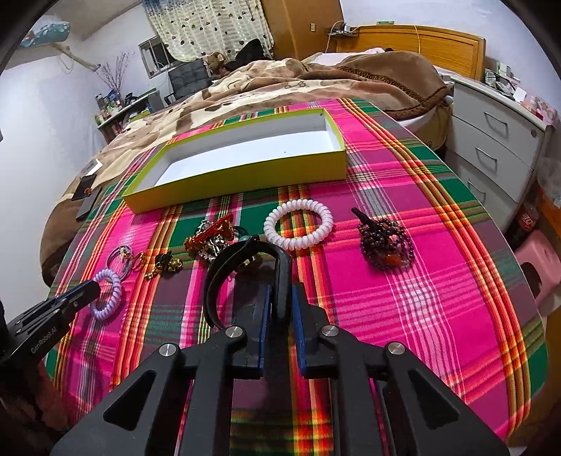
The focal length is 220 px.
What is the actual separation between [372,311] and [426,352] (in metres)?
0.046

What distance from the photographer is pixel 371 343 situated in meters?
0.106

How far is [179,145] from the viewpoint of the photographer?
330 millimetres

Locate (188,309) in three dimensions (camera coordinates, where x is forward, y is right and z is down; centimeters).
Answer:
(14.4, -6.8, 5.6)

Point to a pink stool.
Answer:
(539, 266)

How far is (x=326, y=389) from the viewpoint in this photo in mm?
93

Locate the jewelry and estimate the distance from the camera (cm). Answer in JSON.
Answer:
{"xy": [214, 238], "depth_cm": 16.7}

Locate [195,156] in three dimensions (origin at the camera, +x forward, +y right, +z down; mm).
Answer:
(326, -141, -132)

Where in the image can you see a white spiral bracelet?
[298,225]

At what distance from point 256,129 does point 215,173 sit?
147 mm

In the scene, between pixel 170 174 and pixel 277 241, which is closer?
pixel 277 241

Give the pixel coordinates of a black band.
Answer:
[242, 266]

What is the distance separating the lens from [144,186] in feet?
0.909

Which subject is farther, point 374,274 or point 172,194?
point 172,194

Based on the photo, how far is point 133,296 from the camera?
0.530 ft

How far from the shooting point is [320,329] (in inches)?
2.91

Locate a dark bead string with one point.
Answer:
(385, 245)

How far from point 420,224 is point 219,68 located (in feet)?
8.614

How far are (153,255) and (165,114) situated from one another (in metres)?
1.374

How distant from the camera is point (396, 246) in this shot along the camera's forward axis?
5.16 inches

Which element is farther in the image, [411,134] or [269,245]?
[411,134]

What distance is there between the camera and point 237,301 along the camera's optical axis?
143 millimetres
